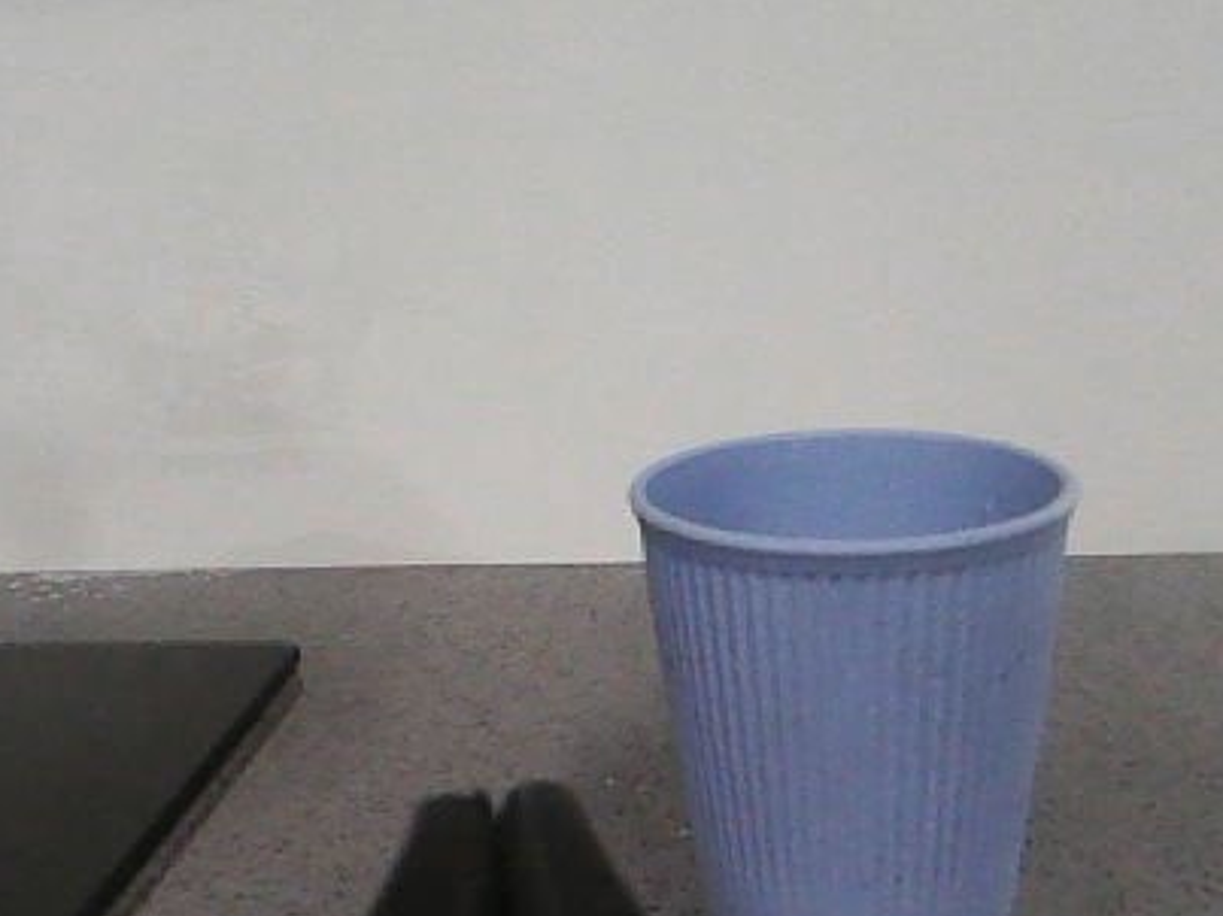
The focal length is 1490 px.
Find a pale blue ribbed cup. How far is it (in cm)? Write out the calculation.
Location: (854, 586)
Edges: (671, 711), (1032, 762)
Size in pixels = sqrt((1032 - 671)^2 + (762 - 711)^2) = 365 px
Physical size: about 6.5 cm
Depth = focal length * physical size / size in pixels = 1490 * 6.5 / 365 = 26.5 cm
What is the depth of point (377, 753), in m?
0.432
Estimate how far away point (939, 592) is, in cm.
24.5
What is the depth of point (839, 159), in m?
0.524
